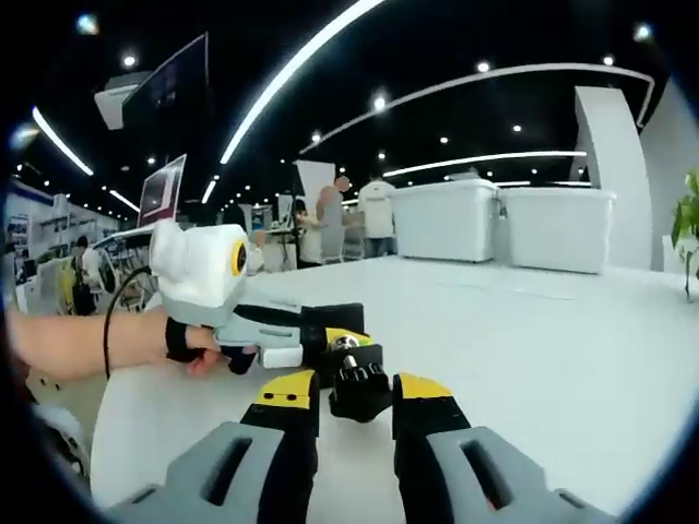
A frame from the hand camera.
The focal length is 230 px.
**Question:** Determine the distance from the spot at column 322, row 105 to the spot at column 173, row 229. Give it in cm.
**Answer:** 371.7cm

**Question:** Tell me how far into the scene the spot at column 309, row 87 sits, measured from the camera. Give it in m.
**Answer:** 2.459m

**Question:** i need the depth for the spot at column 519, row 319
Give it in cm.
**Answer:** 25.4cm

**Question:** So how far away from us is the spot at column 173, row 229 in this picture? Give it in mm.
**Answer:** 118mm

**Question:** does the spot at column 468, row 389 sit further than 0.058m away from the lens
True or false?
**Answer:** true

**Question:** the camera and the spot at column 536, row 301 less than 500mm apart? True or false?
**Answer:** true

